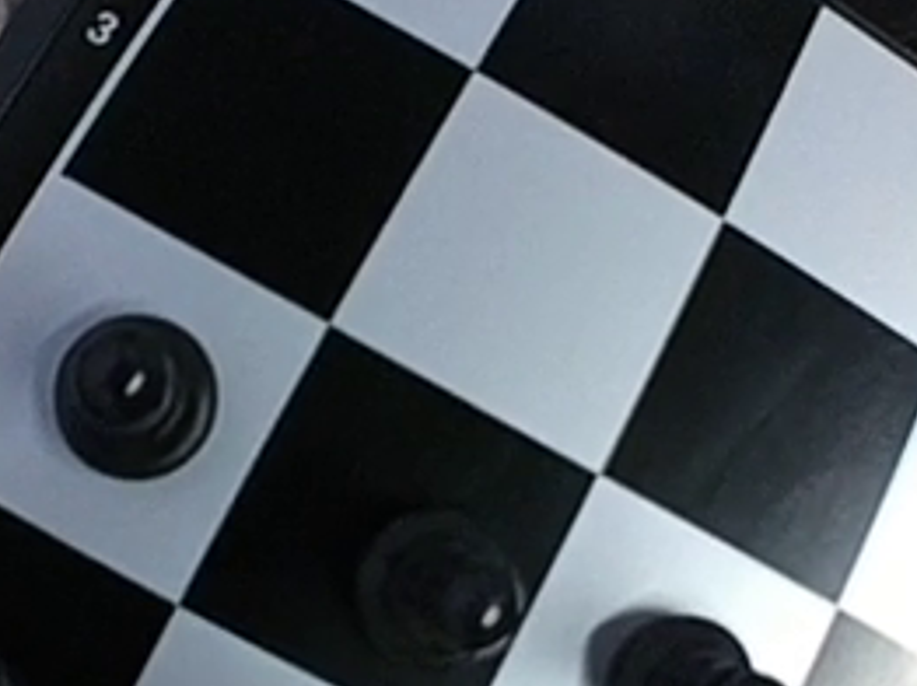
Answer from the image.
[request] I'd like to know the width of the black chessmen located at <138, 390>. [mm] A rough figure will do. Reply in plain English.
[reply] To grasp the black chessmen located at <138, 390>, the gripper must open about 15 mm.
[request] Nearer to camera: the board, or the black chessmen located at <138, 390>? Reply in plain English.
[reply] Comparing the board with the black chessmen located at <138, 390>, the nearer to the camera is the black chessmen.
